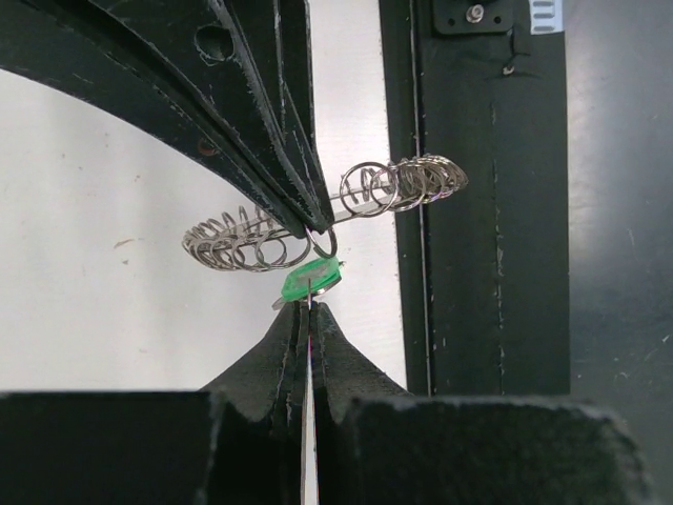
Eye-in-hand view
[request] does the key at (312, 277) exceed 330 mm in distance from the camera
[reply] no
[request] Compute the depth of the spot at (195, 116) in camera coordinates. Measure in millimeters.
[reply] 119 mm
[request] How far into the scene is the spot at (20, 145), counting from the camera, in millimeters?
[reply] 364 mm
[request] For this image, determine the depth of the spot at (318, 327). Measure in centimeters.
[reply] 11.7 cm
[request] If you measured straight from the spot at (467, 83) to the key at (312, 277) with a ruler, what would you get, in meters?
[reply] 0.309 m
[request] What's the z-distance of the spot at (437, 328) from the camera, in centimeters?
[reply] 41.6 cm
